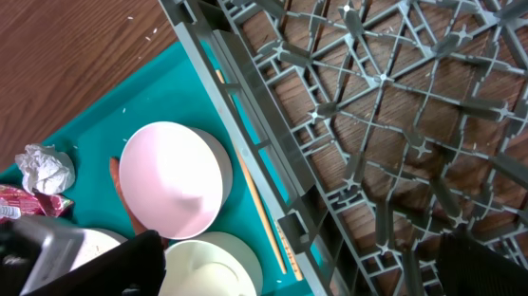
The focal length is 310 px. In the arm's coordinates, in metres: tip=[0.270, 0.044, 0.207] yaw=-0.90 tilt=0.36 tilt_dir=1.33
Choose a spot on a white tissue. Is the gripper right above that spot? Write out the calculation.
White tissue: at (45, 164)
Spot straight below the gripper: (351, 141)
Offset right in the picture ≈ -0.354 m
Offset up in the picture ≈ -0.039 m
Picture right, in the arm's axes = (cos(yaw), sin(yaw)) = (cos(-0.90), sin(-0.90)) = (0.622, -0.783)
Picture up, in the arm's axes = (-sin(yaw), cos(yaw)) = (0.783, 0.622)
Move = offset right * picture right + offset up * picture up = -0.354 * (0.622, -0.783) + (-0.039) * (0.783, 0.622) = (-0.251, 0.253) m
Target = tip + move = (0.270, 0.044) + (-0.251, 0.253) = (0.019, 0.297) m
Length of the move = sqrt((-0.251)^2 + 0.253^2) = 0.356 m
Lined up (within 0.02 m)? 0.356 >= 0.02, so no
